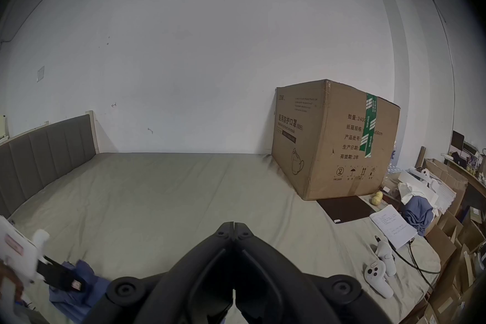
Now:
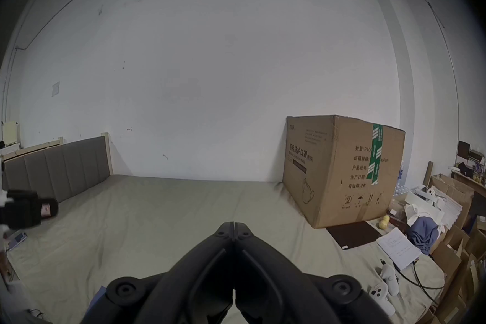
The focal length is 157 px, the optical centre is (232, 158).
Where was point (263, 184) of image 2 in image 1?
[251, 156]
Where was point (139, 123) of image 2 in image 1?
[123, 97]
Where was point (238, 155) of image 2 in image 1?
[225, 126]
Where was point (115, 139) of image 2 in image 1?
[99, 116]
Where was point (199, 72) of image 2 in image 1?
[185, 42]
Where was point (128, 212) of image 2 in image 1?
[111, 187]
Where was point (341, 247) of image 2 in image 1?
[333, 220]
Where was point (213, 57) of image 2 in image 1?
[200, 27]
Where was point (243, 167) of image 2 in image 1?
[231, 139]
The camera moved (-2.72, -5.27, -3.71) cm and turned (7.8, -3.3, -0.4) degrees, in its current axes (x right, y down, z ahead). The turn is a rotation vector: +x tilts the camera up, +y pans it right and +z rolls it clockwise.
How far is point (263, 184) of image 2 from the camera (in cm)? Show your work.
In image 1: (251, 156)
Lens distortion: small
Without the rotation = (251, 156) rotated by (-7.8, 3.3, 0.4) degrees = (260, 178)
Disparity in y = 178 - 184 = -6 px, too small to triangulate
Estimated depth ~ 113.1 cm
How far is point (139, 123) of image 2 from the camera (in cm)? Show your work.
In image 1: (123, 97)
Lens distortion: too large to triangulate
Estimated depth ~ 111.7 cm
